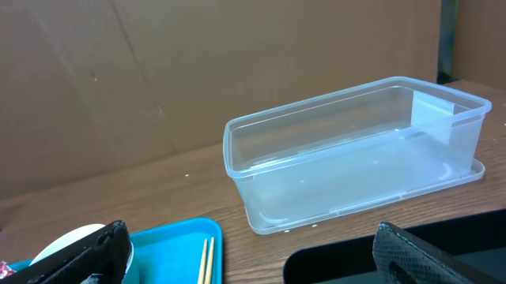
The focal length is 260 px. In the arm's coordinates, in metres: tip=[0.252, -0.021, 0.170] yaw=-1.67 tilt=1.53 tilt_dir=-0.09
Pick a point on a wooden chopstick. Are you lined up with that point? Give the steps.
Wooden chopstick: pixel (204, 251)
Spot straight below the gripper: below the picture
Offset right in the picture: about -0.110 m
Offset up in the picture: about 0.163 m
Picture right, in the arm's axes = (cos(yaw), sin(yaw)) = (cos(-1.67), sin(-1.67)) = (-0.099, -0.995)
Picture up, in the arm's axes = (-sin(yaw), cos(yaw)) = (0.995, -0.099)
Move = offset right * picture right + offset up * picture up = -0.110 * (-0.099, -0.995) + 0.163 * (0.995, -0.099) = (0.173, 0.093) m
Target = tip + move = (0.252, -0.021) + (0.173, 0.093) = (0.425, 0.072) m
Distance to move = sqrt(0.173^2 + 0.093^2) = 0.196 m
Lined up (within 0.02 m)? 0.196 >= 0.02, so no
